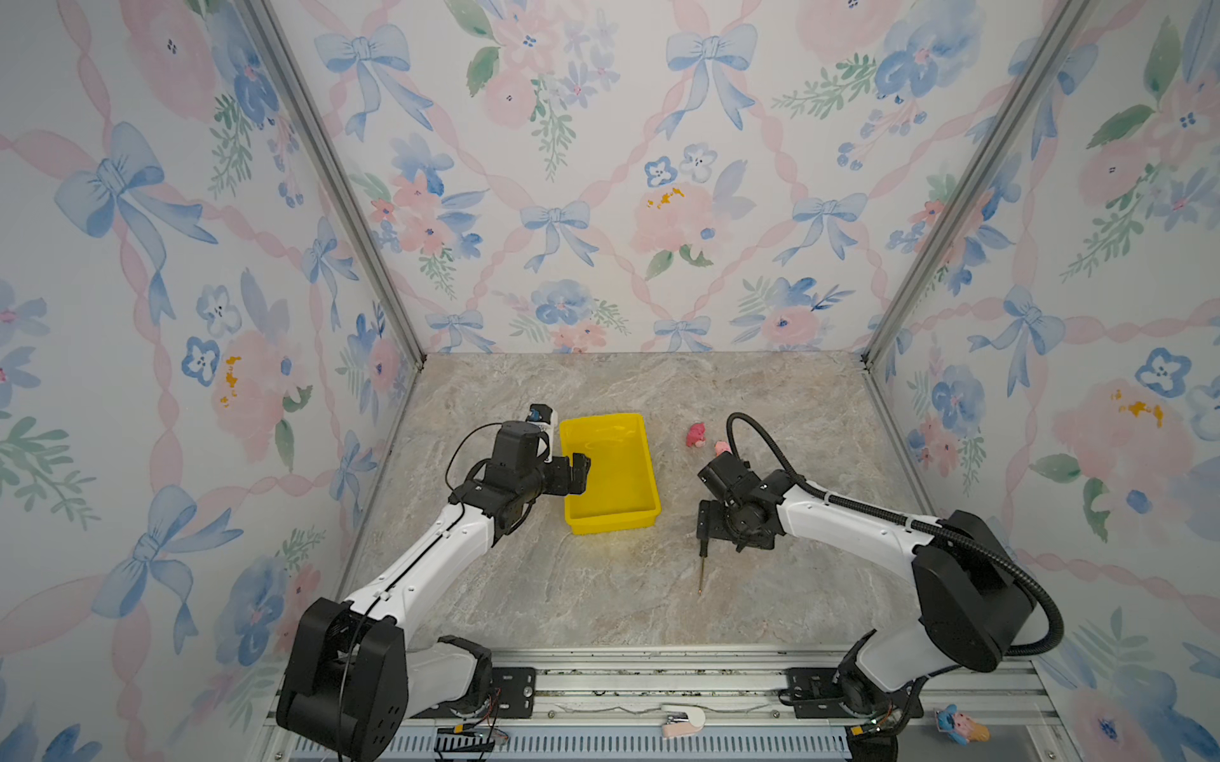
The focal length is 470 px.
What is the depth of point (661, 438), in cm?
107.0
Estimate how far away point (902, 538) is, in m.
0.489
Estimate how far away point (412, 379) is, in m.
1.243
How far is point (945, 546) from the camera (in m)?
0.492
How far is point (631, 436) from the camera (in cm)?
105.6
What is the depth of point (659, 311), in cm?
116.0
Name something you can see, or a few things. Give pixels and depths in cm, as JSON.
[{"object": "white pink clip", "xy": [682, 720], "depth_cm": 71.7}, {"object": "dark pink small toy", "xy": [696, 436], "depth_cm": 103.0}]
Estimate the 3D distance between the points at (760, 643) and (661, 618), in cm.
17.0
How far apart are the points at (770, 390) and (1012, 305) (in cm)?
47.7
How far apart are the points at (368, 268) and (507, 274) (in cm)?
28.9
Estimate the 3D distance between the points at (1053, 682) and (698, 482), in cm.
63.4
